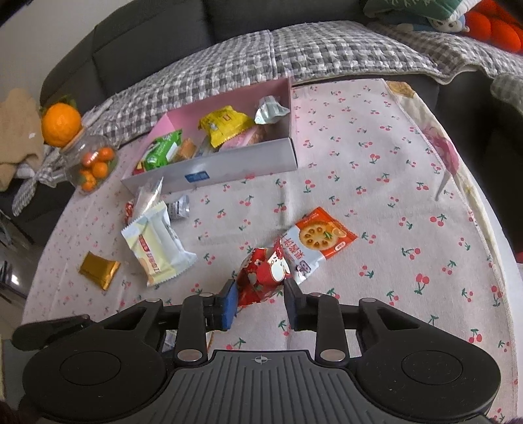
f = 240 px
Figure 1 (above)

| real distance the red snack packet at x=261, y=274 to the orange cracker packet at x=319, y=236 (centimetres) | 9.2 |
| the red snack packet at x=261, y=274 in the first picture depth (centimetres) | 12.7 |
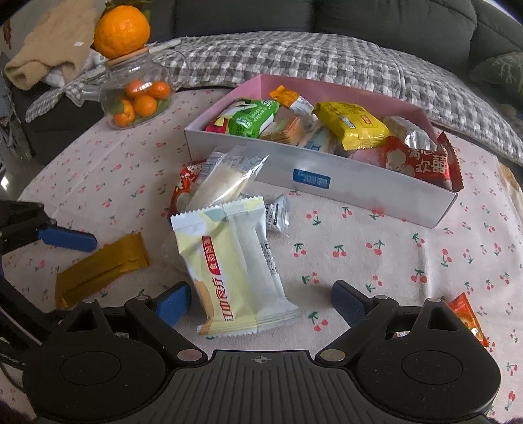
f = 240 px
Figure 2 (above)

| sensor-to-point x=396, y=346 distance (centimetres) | 5.5 |
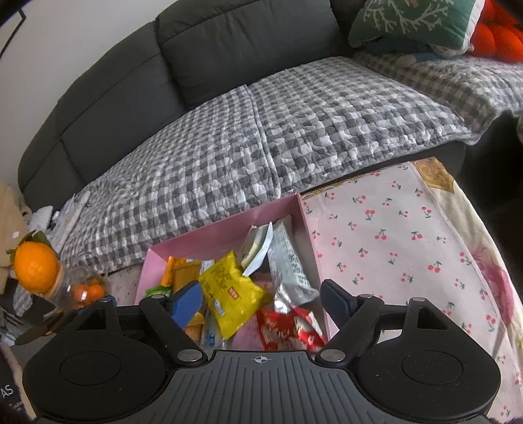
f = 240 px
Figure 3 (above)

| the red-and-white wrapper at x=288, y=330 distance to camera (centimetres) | 18.3 |
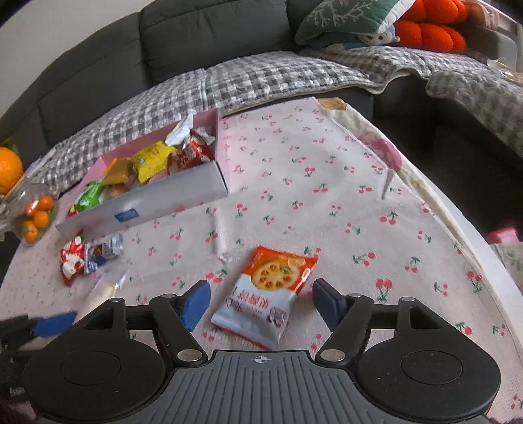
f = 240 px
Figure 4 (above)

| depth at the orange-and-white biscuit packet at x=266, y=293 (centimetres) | 15.9 |
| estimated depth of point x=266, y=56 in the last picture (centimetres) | 64.1 |
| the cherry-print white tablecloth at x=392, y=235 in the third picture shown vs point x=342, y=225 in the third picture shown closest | cherry-print white tablecloth at x=392, y=235 in the third picture shown |
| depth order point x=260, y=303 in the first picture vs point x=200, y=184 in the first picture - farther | point x=200, y=184 in the first picture |
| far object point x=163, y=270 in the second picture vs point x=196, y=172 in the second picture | point x=196, y=172 in the second picture |
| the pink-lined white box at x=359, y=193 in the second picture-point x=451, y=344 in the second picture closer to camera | point x=451, y=344 in the second picture |
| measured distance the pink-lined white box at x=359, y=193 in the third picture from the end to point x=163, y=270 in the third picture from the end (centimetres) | 16.6 |
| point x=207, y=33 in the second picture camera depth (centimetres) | 69.8 |
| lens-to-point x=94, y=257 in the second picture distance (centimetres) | 16.8 |
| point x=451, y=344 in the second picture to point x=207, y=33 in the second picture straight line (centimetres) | 103.7 |
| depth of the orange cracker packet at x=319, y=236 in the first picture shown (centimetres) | 20.4 |
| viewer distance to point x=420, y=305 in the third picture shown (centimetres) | 7.3 |
